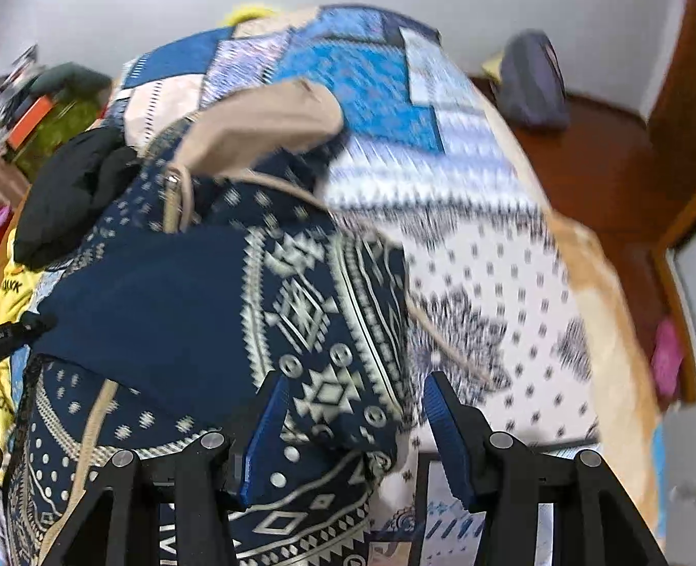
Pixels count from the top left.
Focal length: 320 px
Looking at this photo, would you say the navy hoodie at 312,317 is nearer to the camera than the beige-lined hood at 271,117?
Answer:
Yes
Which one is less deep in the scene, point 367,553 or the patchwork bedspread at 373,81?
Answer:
point 367,553
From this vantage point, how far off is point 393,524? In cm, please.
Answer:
14.3
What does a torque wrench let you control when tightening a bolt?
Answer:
How much turning force is applied
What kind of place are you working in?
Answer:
You are working over a bed in a room with a reddish-brown floor.
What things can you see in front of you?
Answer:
Patterned hooded garment, bedspread, grey bag, dark bundled cloth, pink object
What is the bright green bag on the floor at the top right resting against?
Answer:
That bag is grey, not green; it's by the wall.
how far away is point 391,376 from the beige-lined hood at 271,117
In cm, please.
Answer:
27.4
